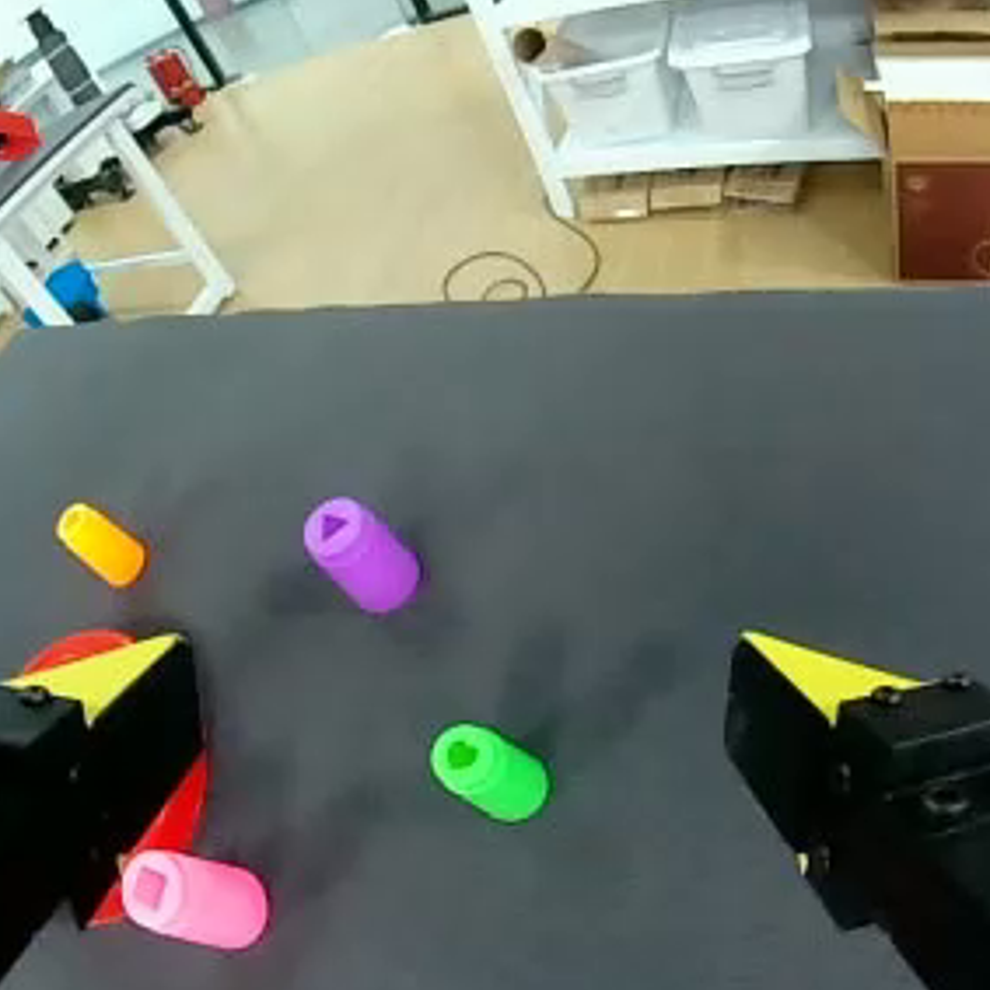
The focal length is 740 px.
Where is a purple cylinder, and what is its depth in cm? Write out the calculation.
Location: (344, 536)
Opposite edges: (316, 508), (408, 600)
Span in pixels = √((408 - 316)² + (600 - 508)²) = 130 px
Actual span ≈ 6.1 cm
Depth = focal length · actual span / span in pixels = 740 · 6.1 / 130 = 34.7 cm
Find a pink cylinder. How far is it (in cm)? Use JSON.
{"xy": [215, 904], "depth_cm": 22.7}
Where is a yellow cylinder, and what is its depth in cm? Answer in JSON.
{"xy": [89, 533], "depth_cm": 40.0}
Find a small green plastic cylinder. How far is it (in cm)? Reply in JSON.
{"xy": [477, 764], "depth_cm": 22.6}
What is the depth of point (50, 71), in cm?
274.7
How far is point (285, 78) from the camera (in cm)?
353.0
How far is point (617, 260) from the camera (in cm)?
161.6
